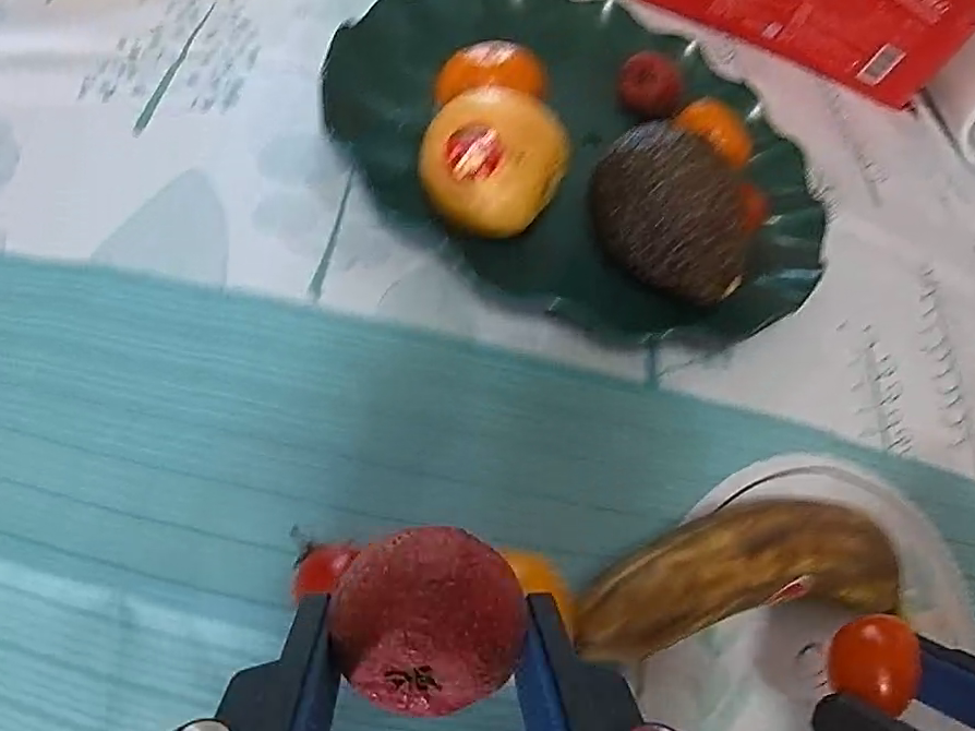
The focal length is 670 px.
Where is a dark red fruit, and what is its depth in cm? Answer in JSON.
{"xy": [430, 609], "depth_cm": 10.0}
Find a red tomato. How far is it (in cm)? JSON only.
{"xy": [871, 652], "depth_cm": 13.9}
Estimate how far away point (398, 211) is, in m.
0.223
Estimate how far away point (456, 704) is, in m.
0.106
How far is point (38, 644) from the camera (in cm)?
17.0
